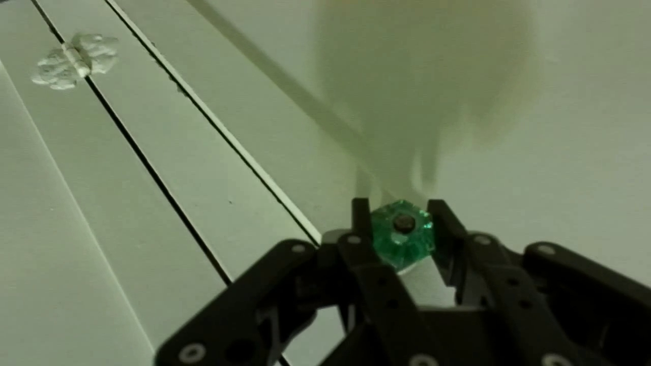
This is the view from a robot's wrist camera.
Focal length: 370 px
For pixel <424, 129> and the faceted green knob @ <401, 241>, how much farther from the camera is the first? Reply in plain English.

How much farther pixel <424, 129> is than the faceted green knob @ <401, 241> from the camera: 8.8 centimetres.

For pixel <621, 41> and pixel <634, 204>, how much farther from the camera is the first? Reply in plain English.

How much farther pixel <621, 41> is than pixel <634, 204> from the camera: 6.0 centimetres.

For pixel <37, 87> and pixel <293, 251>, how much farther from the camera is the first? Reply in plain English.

How much farther pixel <37, 87> is than pixel <293, 251> from the camera: 15.2 centimetres.

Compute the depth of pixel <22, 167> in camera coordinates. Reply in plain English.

Measured from the camera, pixel <22, 167> is 23.7 centimetres away.

